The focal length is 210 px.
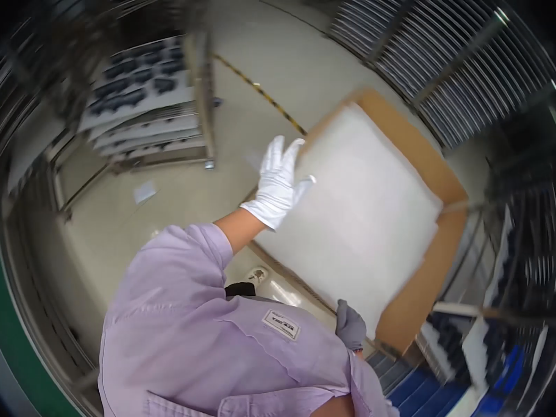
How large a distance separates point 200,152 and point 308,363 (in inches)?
47.31

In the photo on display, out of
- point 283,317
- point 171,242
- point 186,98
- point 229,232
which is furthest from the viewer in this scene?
point 186,98

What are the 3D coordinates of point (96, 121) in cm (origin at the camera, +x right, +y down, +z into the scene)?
(-79.6, -40.0, 62.5)

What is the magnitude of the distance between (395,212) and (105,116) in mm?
1209

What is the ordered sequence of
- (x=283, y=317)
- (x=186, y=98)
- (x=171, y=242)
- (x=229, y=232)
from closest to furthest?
(x=283, y=317)
(x=171, y=242)
(x=229, y=232)
(x=186, y=98)

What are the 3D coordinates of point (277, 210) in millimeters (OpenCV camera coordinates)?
(-1, 4, 375)

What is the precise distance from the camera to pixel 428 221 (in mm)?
680

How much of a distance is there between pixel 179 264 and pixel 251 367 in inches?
6.34

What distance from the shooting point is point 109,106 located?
616 millimetres

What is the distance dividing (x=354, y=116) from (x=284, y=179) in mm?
497

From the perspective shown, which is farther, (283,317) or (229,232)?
(229,232)

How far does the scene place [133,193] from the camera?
1234 mm

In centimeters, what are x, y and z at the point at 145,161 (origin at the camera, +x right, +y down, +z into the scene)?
(-81.9, -29.9, 112.1)

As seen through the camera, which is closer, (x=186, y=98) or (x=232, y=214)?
(x=232, y=214)

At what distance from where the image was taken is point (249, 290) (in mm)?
1037

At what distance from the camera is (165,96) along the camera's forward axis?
0.708 metres

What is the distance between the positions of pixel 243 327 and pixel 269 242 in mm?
407

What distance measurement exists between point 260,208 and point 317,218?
0.274m

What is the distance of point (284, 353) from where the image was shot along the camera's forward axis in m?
0.185

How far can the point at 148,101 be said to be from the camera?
2.255 feet

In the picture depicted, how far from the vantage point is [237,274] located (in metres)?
1.166

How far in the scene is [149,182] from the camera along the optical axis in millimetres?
1222
